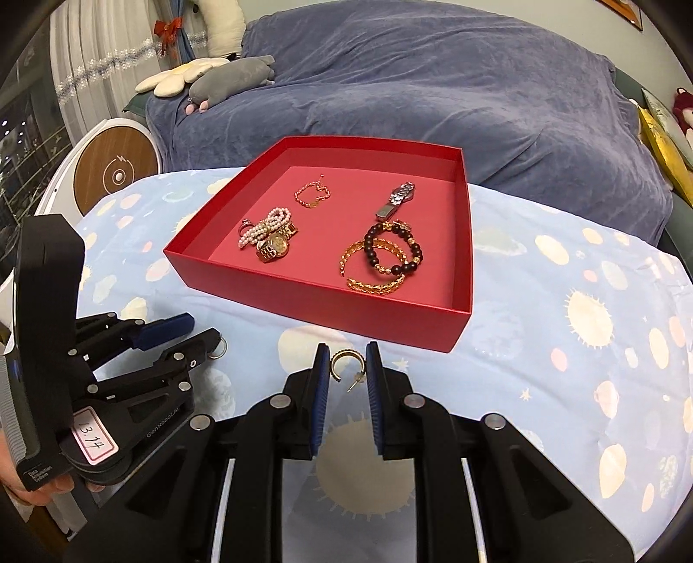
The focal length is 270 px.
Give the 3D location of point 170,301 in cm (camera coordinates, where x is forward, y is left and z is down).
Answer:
(21.6, 17.1, 2.0)

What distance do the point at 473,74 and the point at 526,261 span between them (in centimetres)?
100.3

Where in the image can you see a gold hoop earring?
(345, 366)

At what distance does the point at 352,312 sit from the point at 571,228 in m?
0.317

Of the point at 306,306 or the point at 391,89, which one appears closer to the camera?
the point at 306,306

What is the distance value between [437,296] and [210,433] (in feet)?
0.597

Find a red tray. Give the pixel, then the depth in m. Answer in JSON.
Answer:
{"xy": [321, 299], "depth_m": 0.164}

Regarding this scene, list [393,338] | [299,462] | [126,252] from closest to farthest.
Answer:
[299,462], [393,338], [126,252]

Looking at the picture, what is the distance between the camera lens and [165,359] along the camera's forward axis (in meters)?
0.131

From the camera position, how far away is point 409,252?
0.234 m

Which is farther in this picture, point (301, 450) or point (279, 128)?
point (279, 128)

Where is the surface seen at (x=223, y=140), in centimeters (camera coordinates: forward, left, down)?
(83.7, 47.2, -53.9)

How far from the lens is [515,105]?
2.136 feet

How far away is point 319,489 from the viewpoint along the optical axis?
119 mm

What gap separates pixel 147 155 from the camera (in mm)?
852

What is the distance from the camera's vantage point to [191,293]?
0.724 ft

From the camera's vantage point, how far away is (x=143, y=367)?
0.171 meters

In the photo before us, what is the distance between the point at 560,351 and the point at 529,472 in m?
0.168

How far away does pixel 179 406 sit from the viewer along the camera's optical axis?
4.00 inches
